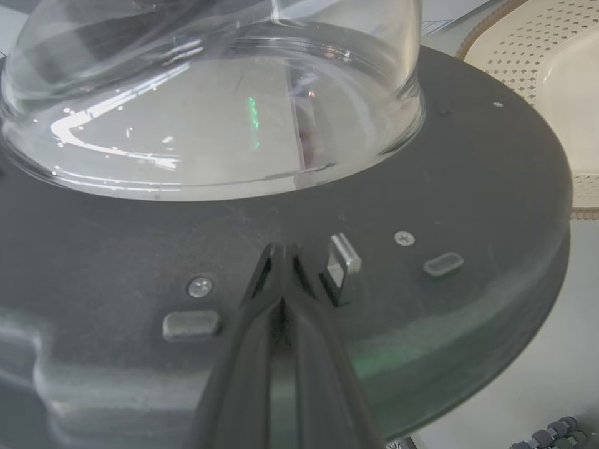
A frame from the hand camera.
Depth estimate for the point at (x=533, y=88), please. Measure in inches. 16.6
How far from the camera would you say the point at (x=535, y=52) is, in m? 0.388
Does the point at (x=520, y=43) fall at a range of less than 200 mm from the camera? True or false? False.
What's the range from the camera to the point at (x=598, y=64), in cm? 39.3
